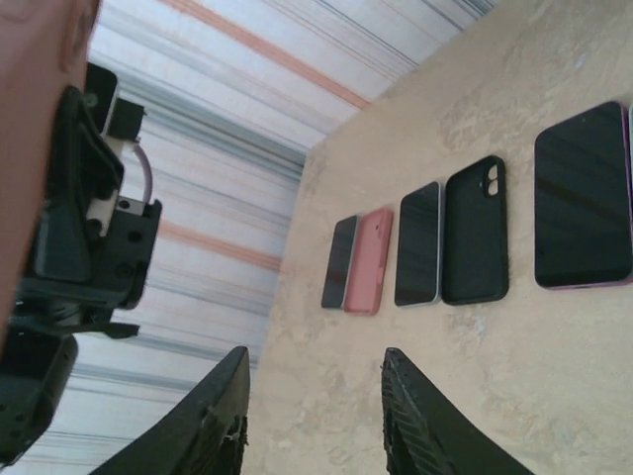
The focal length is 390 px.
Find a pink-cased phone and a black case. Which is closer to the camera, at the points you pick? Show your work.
Pink-cased phone: at (363, 296), depth: about 53.3 cm
Black case: at (476, 228), depth: about 39.3 cm
Compare the depths: 39.3 < 53.3
Closer to the camera: black case
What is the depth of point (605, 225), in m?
0.28
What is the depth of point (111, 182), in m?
0.19
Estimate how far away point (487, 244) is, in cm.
37.4
